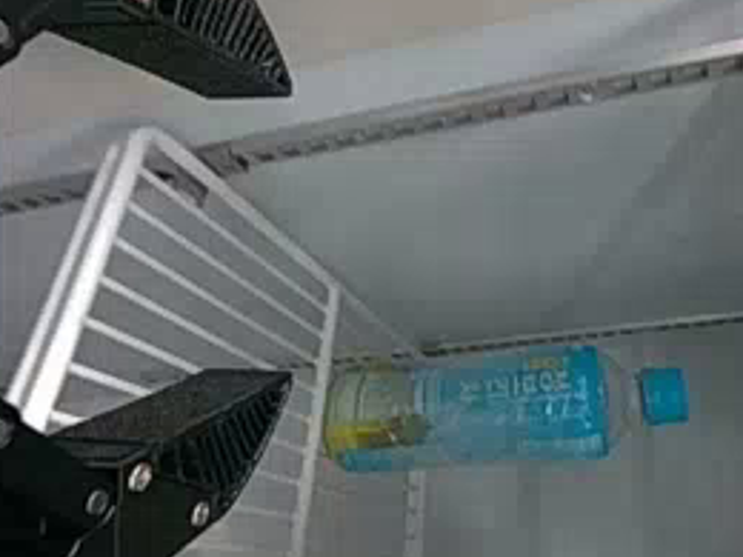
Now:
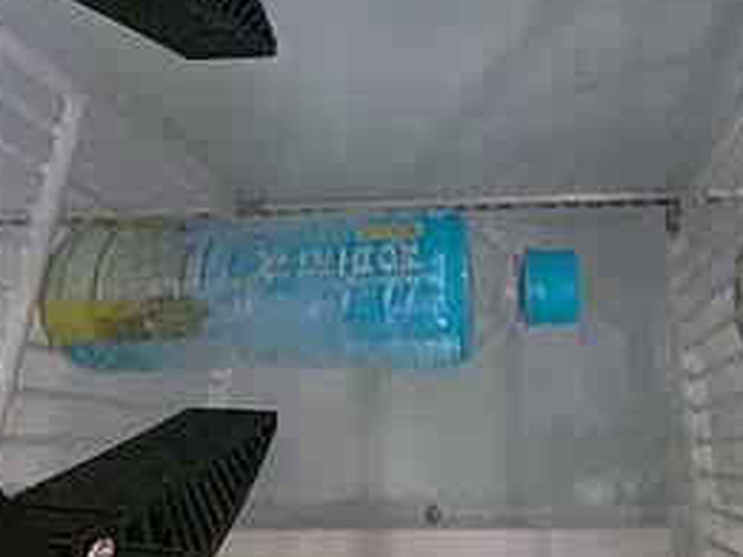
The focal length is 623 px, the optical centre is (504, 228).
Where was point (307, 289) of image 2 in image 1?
[494, 407]
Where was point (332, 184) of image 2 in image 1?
[492, 324]
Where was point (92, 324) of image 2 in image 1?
[355, 437]
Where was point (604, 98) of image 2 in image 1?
[691, 248]
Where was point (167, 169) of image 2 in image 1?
[379, 324]
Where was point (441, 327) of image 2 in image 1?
[588, 428]
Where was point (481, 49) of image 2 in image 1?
[596, 230]
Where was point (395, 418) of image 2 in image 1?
[554, 512]
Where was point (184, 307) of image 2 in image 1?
[414, 423]
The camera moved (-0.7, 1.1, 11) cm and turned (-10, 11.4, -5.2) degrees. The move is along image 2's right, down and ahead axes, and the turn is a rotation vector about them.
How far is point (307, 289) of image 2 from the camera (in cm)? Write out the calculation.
In image 1: (494, 407)
Lens distortion: small
With the camera's turn undone = (494, 407) rotated by (10, -11.4, 5.2) degrees = (359, 289)
Parallax in x = 359 − 307 = 52 px
Pixels from centre = 359 − 504 = -145 px
Depth = (focal length × move right − pixels from centre × move ahead) ÷ parallax = (623 × (-0.7) − (-145) × 11) ÷ 52 = (-436.1 − (-1595)) ÷ 52 = 1158.9 ÷ 52 = 22.3 cm
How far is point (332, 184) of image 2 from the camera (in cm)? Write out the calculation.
In image 1: (492, 324)
Lens distortion: small
With the camera's turn undone = (492, 324) rotated by (10, -11.4, 5.2) degrees = (363, 208)
Parallax in x = 363 − 332 = 31 px
Pixels from centre = 363 − 504 = -141 px
Depth = (focal length × move right − pixels from centre × move ahead) ÷ parallax = (623 × (-0.7) − (-141) × 11) ÷ 31 = (-436.1 − (-1551)) ÷ 31 = 1114.9 ÷ 31 = 36.0 cm
